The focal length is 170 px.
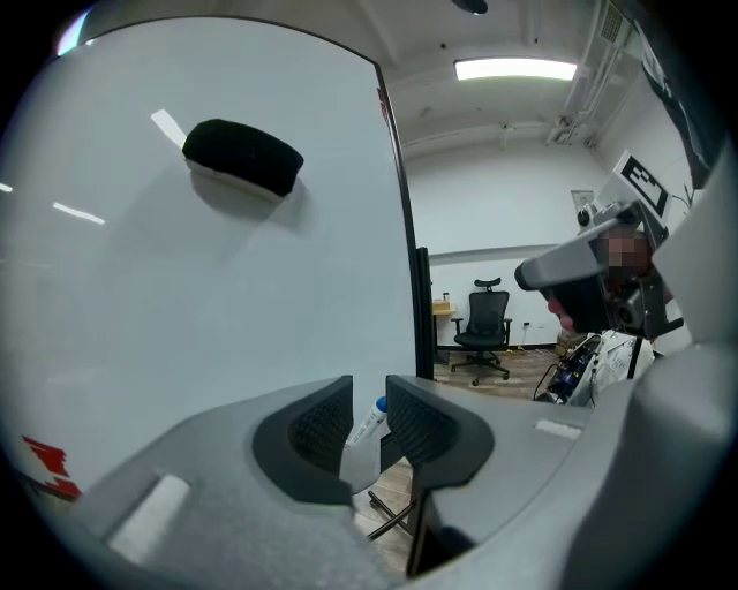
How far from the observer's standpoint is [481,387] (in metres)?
1.474

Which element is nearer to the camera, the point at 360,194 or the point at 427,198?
the point at 360,194

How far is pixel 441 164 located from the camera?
222.8 centimetres

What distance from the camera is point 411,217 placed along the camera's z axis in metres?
0.292

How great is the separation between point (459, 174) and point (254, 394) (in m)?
3.116

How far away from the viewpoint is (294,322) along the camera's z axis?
0.177 meters

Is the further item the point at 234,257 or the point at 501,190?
the point at 501,190

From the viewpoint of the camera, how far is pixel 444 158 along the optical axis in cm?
218.9

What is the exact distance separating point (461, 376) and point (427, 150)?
10.641 feet

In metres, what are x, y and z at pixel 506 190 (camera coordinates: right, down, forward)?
(1.953, -1.462, 1.859)

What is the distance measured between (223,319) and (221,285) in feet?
0.106

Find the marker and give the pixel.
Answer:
[367, 425]

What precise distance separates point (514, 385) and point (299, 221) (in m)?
2.212

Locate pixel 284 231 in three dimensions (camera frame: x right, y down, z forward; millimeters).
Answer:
(-90, -68, 170)

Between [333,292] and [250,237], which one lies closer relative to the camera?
[250,237]

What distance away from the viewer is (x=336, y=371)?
0.203 meters

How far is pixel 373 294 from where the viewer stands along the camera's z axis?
0.241 metres

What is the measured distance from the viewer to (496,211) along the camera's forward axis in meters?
1.971
